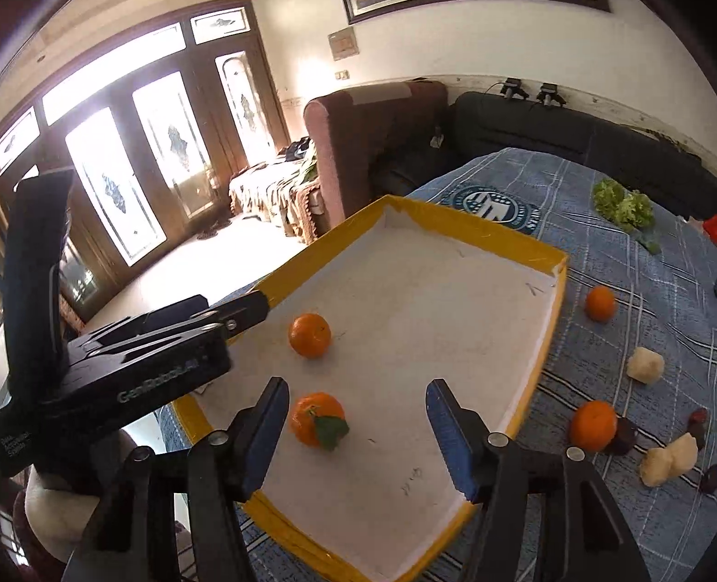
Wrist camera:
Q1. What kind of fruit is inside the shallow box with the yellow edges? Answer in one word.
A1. oranges

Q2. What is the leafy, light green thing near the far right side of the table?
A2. a green leafy vegetable, like lettuce

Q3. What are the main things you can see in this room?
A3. gripper, table, shallow box, oranges, leafy greens, sofa, doors

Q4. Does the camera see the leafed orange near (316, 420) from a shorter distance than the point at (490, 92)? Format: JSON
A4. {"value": true}

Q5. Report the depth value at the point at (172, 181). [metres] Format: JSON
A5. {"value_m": 2.213}

